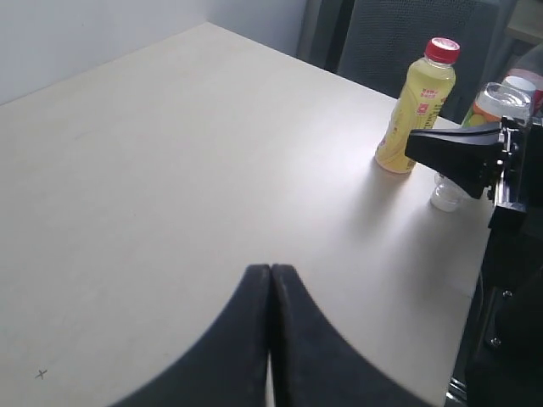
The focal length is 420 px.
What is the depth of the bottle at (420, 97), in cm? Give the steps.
Physical size ≈ 19.8 cm
Opposite edges: (386, 169), (449, 39)
Size in pixels = sqrt((449 - 386)^2 + (169 - 39)^2) = 144 px
Depth = focal length * physical size / size in pixels = 420 * 19.8 / 144 = 57.8 cm
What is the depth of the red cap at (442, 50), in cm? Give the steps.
Physical size ≈ 4.2 cm
Opposite edges: (426, 45), (458, 55)
Size in pixels = sqrt((458 - 426)^2 + (55 - 45)^2) = 34 px
Depth = focal length * physical size / size in pixels = 420 * 4.2 / 34 = 51.9 cm
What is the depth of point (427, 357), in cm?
42.4
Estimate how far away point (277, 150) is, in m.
0.646
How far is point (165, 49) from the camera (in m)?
0.848
